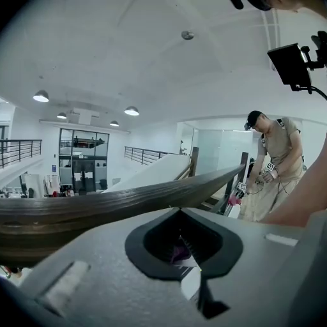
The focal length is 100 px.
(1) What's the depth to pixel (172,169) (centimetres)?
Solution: 231.6 centimetres
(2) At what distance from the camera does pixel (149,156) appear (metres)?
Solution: 4.679 metres
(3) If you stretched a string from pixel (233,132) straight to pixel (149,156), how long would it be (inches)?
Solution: 153.9 inches
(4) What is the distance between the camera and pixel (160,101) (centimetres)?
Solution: 363.2 centimetres
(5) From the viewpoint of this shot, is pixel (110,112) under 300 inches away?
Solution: yes
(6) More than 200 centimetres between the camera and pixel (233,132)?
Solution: yes
